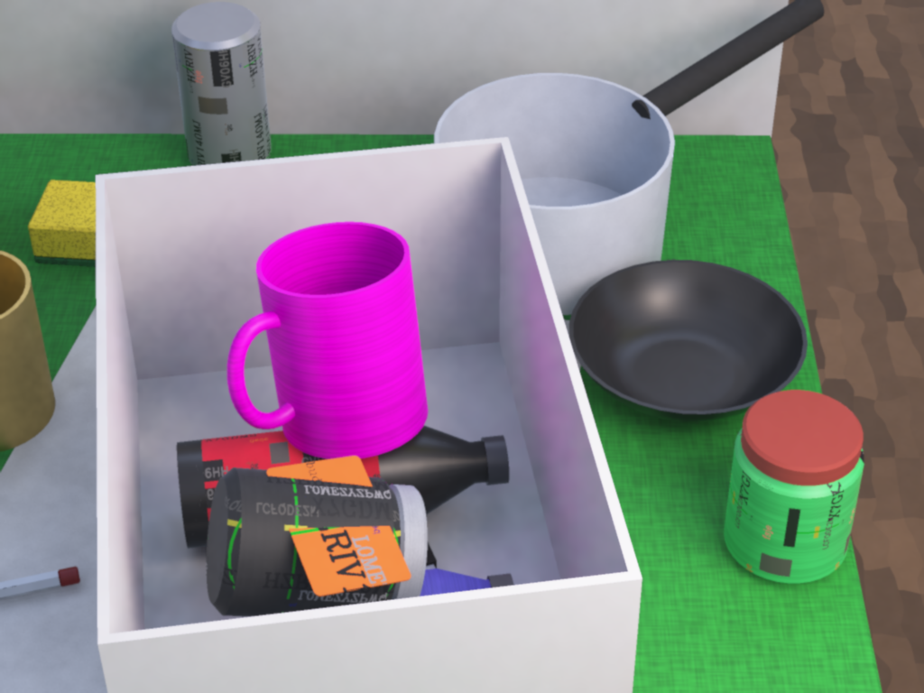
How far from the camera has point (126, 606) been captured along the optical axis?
97.5 cm

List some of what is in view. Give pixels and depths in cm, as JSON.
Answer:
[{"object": "can", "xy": [222, 84], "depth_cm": 137.1}, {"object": "mug", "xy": [337, 341], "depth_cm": 104.0}]

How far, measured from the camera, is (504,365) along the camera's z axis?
125.7 centimetres

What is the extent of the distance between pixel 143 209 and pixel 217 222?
0.048 m

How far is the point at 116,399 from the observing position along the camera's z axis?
105.4 centimetres

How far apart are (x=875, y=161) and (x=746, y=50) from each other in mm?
1575

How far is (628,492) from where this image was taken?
1.170m

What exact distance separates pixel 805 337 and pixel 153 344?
0.435 metres

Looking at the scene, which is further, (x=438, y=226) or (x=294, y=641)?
(x=438, y=226)

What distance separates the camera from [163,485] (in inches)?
46.15

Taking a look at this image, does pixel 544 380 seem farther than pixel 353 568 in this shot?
Yes

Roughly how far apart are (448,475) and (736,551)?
181mm

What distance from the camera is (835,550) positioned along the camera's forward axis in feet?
3.595

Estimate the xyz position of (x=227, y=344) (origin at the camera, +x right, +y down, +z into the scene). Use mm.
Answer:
(-158, -2, 1241)

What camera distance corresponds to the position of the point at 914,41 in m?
3.142

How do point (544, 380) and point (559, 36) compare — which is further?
point (559, 36)

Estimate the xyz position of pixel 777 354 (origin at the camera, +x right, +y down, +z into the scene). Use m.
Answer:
(0.213, 0.005, 1.241)

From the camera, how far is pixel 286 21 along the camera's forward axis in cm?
146.8
